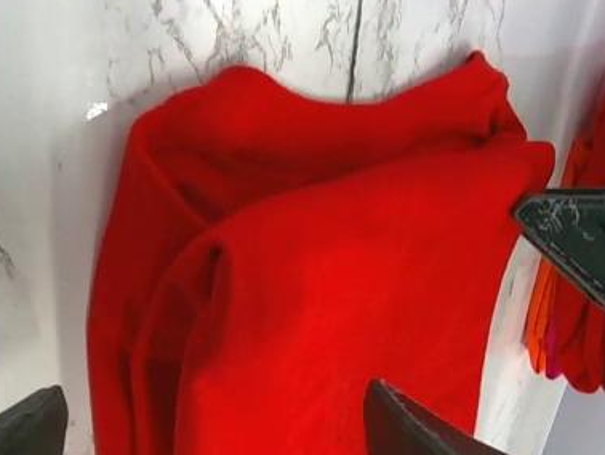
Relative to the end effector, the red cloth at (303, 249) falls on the right.
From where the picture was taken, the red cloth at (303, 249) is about 172 mm away.
